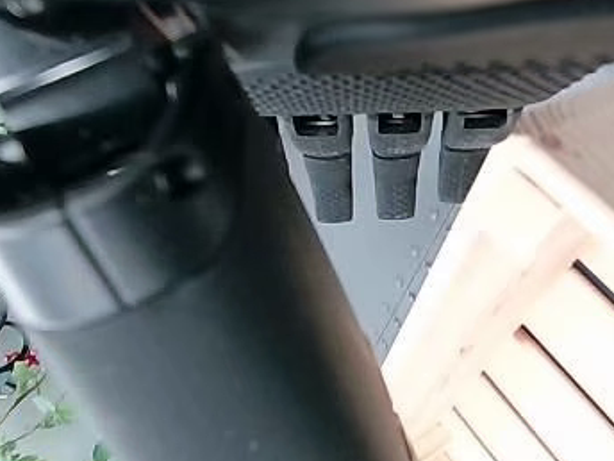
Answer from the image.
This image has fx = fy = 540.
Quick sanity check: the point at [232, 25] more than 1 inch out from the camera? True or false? true
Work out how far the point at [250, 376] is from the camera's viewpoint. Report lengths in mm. 64 millimetres
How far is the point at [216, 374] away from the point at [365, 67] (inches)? 1.6 inches
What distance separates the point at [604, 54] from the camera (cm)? 6.1 centimetres
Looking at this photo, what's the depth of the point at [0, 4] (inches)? 2.1 inches
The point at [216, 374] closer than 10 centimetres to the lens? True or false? true
